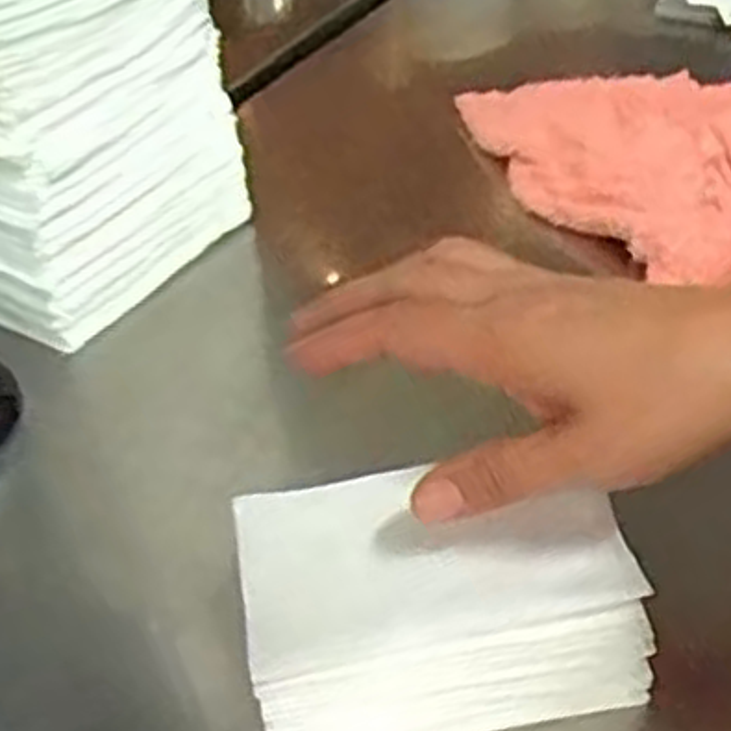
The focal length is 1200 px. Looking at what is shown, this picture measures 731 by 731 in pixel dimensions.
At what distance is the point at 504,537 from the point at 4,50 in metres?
0.274

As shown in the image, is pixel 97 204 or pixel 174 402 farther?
pixel 174 402

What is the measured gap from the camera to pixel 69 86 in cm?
53.0

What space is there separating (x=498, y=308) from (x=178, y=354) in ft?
0.883

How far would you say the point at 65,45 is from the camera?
0.524m

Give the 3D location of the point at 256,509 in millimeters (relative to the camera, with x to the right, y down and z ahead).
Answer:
(-38, 51, 421)

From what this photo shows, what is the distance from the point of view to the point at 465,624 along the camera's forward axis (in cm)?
37.7

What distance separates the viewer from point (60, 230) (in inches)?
21.21

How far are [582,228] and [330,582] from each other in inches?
11.28

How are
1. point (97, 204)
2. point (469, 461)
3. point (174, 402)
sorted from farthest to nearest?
point (174, 402), point (97, 204), point (469, 461)

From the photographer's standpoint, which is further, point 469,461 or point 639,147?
point 639,147

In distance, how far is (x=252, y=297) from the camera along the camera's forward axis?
64.7 centimetres

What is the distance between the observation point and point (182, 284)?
0.616 m

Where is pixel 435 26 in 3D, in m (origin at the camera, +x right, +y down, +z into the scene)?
(0.054, -0.244, 0.911)

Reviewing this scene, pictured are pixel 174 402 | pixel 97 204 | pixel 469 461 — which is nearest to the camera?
pixel 469 461

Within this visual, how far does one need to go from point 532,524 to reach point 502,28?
631 mm

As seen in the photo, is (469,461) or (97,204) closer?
(469,461)

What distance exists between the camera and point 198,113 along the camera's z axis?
0.595 m

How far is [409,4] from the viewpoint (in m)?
0.892

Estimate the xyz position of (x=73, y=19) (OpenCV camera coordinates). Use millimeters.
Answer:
(-117, -139, 524)

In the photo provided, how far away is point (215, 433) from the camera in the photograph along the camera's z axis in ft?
2.066

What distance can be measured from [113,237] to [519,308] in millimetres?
251

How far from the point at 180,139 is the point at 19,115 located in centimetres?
9.3
